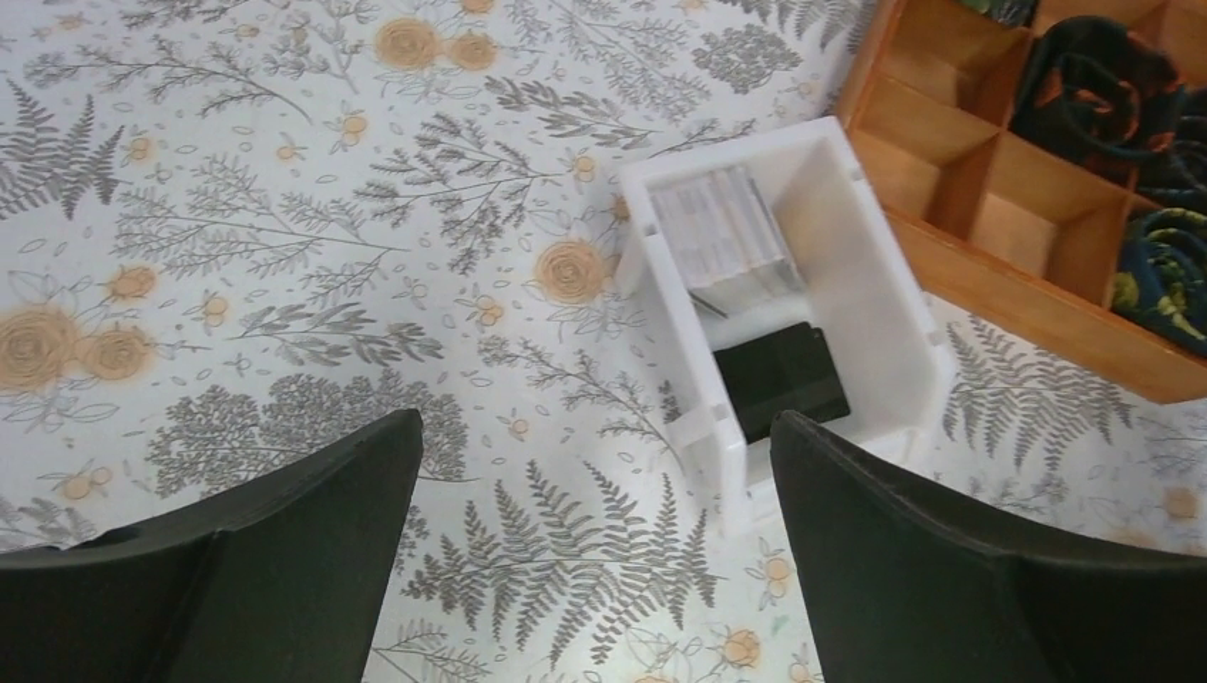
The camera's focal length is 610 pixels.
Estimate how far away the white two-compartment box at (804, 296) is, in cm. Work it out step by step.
Actual size ~ 13.5 cm
Endpoints: (658, 361), (901, 254)
Size in the image = sqrt((901 - 658)**2 + (361 - 254)**2) = 266 px
Depth = focal length * actual size / size in the image = 610 * 13.5 / 266 = 31.0 cm
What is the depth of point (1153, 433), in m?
0.372
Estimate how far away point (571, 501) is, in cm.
32.0
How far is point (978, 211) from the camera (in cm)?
34.5
